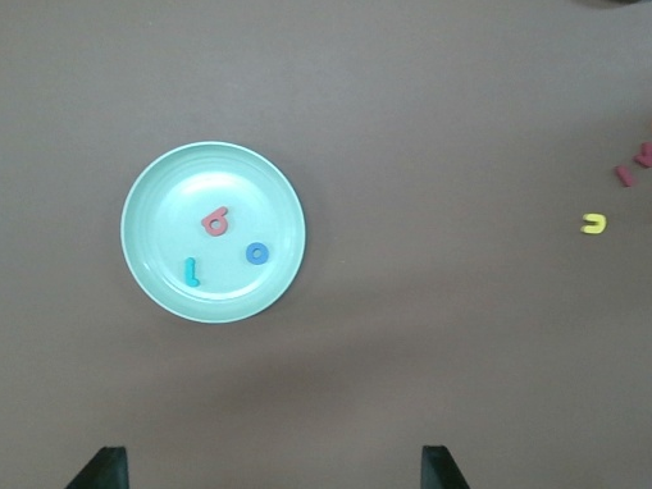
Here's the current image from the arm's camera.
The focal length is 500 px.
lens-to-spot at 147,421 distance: 575 millimetres.
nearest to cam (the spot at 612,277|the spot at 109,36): The spot at 109,36.
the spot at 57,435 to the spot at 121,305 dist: 180 millimetres.
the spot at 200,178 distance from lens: 546 millimetres.
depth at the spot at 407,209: 581 millimetres.
